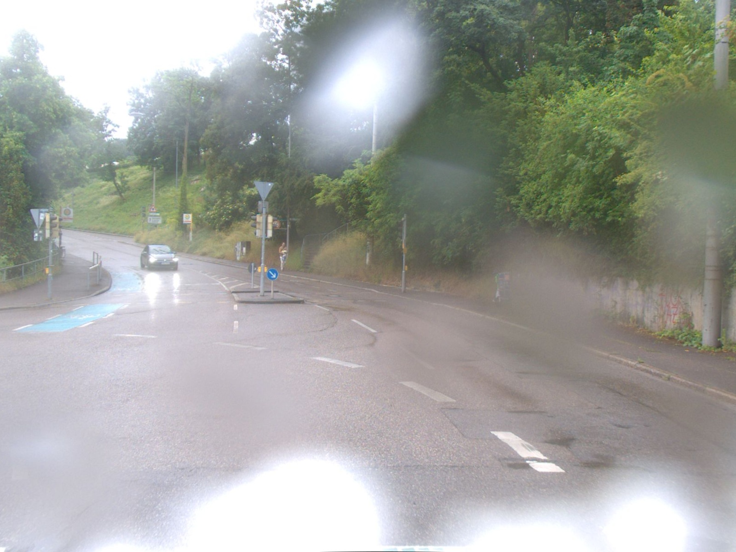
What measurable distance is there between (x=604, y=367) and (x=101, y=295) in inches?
926

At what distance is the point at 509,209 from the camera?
23.0 m

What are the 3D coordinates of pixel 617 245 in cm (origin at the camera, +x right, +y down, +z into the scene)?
(633, -73, 1878)

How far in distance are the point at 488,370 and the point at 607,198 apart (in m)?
8.26

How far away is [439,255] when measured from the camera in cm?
3274

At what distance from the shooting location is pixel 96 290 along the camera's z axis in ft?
102

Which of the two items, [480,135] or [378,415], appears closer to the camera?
[378,415]

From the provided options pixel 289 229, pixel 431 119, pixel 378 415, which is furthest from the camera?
pixel 289 229

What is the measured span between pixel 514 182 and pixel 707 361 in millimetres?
12184

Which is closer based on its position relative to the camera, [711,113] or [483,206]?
[711,113]

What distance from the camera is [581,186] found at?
18085mm

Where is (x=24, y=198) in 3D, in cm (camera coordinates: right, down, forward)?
(-1494, -321, 3248)

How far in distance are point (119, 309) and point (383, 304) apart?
9073 mm

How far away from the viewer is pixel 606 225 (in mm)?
19021

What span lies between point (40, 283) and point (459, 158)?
2064 centimetres

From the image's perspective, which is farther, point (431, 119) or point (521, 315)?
point (431, 119)

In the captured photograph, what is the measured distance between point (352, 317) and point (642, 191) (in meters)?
8.67

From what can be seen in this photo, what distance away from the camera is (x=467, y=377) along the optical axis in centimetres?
1076

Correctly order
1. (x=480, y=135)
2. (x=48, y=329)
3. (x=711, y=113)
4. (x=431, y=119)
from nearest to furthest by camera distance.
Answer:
(x=711, y=113) → (x=48, y=329) → (x=480, y=135) → (x=431, y=119)

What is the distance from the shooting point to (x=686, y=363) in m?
12.0

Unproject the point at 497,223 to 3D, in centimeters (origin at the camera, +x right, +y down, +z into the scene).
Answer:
(440, -170, 2514)

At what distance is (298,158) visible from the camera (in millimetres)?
50840

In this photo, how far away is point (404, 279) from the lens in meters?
37.1
